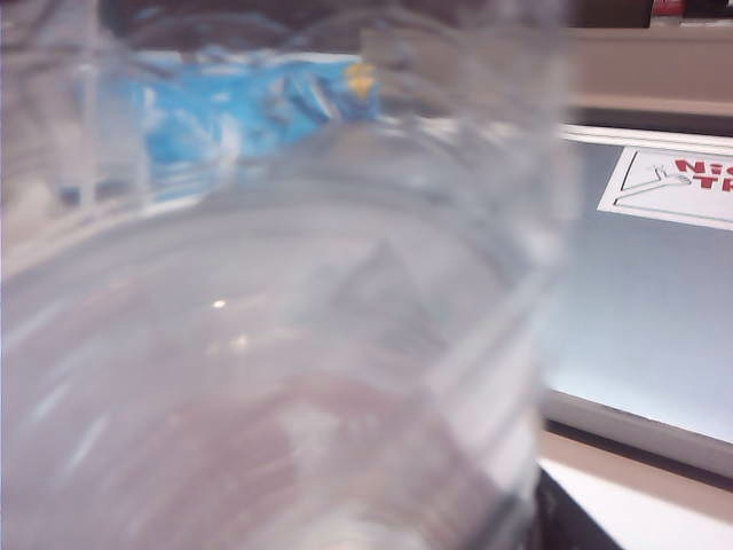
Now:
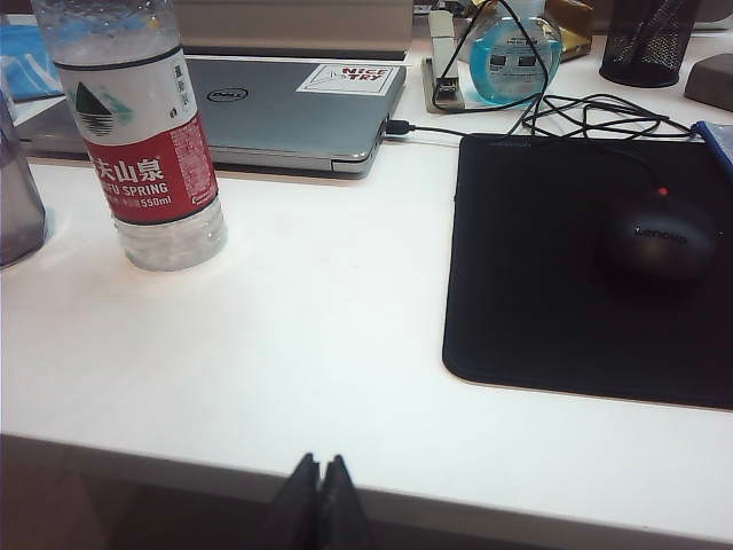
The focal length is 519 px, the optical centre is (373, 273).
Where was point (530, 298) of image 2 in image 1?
out of view
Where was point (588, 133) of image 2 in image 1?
out of view
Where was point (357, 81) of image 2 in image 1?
[720, 196]
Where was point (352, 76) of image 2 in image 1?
[702, 180]
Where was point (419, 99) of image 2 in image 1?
out of view
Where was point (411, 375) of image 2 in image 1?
out of view
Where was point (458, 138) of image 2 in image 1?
out of view
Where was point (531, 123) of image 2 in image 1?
out of view
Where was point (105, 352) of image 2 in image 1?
out of view
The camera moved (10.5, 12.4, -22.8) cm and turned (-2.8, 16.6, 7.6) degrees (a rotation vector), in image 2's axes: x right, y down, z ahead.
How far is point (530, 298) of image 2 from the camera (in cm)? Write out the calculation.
Same point in image 1: out of view, so can't triangulate
Depth: about 29.5 cm
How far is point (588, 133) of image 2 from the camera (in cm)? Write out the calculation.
Same point in image 1: out of view, so can't triangulate
Depth: about 47.0 cm
